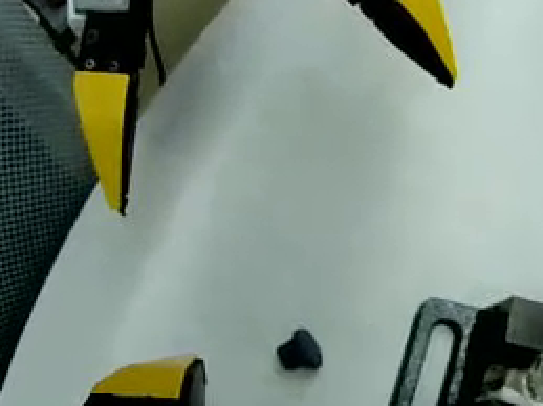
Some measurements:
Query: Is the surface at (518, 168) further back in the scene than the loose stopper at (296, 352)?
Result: yes
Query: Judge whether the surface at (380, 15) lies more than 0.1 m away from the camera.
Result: yes
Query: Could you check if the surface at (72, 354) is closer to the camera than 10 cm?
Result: no
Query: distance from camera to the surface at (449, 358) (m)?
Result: about 0.175 m
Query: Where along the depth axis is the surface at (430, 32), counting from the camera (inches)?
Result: about 6.4 in
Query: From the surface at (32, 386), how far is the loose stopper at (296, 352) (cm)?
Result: about 13.8 cm
